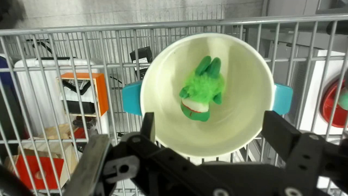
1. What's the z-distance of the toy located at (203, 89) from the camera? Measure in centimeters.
21.4 centimeters
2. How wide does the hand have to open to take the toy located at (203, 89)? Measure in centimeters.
4.4 centimeters
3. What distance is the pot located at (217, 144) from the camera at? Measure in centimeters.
21.9 centimeters
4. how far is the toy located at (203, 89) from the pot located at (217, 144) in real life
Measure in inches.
2.4 inches
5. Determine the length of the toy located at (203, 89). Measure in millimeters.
64 millimeters
